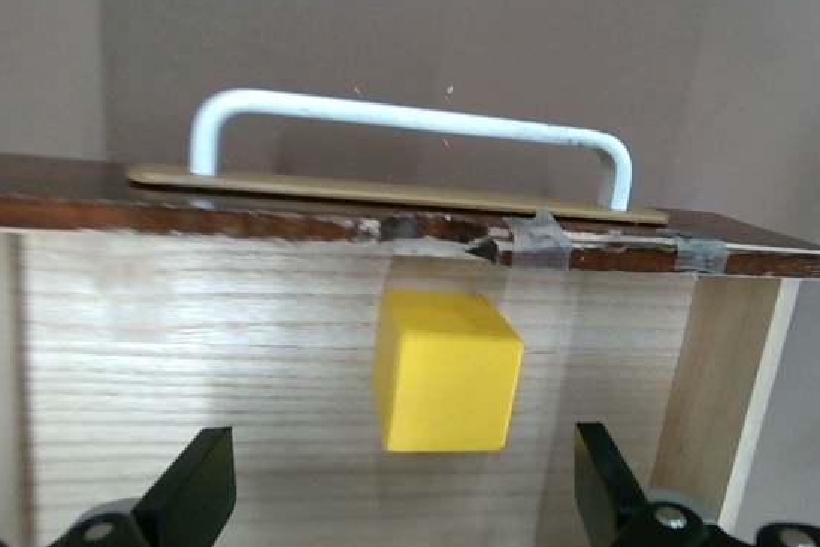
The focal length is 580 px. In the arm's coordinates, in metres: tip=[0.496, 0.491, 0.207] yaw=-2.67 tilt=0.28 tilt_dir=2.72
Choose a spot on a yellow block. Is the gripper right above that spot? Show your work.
Yellow block: at (448, 353)
Where the gripper would land: (390, 354)
Gap right in the image ~ 0.019 m
Gap up in the image ~ 0.003 m
Image right, in the arm's axes = (cos(yaw), sin(yaw)) = (cos(-2.67), sin(-2.67)) = (-0.891, -0.454)
Image up, in the arm's axes = (-sin(yaw), cos(yaw)) = (0.454, -0.891)
Move = gap right * image right + gap up * image up = 0.019 * (-0.891, -0.454) + 0.003 * (0.454, -0.891) = (-0.016, -0.011) m
New position = tip + move = (0.496, 0.491) + (-0.016, -0.011) = (0.480, 0.480) m
Length of the move = sqrt((-0.016)**2 + (-0.011)**2) = 0.019 m
Lined up (within 0.02 m)? 0.019 < 0.02, so yes
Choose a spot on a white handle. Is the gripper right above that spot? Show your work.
White handle: at (226, 103)
Where the gripper would land: (390, 354)
Gap right in the image ~ -0.048 m
Gap up in the image ~ 0.086 m
Image right, in the arm's axes = (cos(yaw), sin(yaw)) = (cos(-2.67), sin(-2.67)) = (-0.891, -0.454)
Image up, in the arm's axes = (-sin(yaw), cos(yaw)) = (0.454, -0.891)
Move = gap right * image right + gap up * image up = -0.048 * (-0.891, -0.454) + 0.086 * (0.454, -0.891) = (0.082, -0.055) m
New position = tip + move = (0.496, 0.491) + (0.082, -0.055) = (0.578, 0.436) m
Length of the move = sqrt(0.082**2 + (-0.055)**2) = 0.099 m
Lined up (within 0.02 m)? 0.099 >= 0.02, so no
